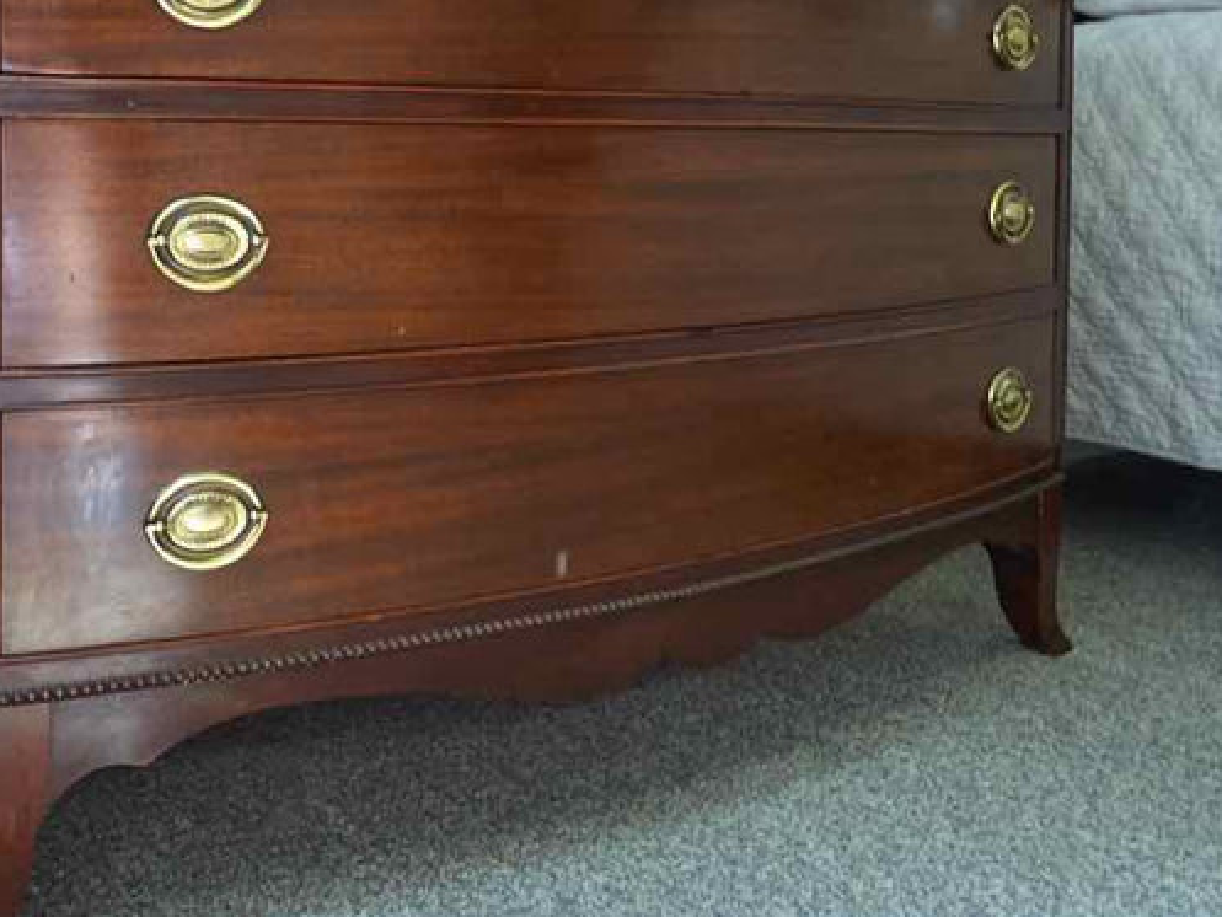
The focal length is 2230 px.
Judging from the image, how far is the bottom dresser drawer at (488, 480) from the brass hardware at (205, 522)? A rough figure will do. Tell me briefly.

Around 0.2 m.

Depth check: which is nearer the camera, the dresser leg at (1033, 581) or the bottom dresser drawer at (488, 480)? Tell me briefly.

It's the bottom dresser drawer.

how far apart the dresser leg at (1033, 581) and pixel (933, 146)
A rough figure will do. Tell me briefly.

Approximately 0.5 m.

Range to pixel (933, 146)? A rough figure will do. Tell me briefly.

2.0 m or so.

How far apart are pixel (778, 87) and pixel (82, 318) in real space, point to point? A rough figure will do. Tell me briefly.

They're about 0.6 m apart.

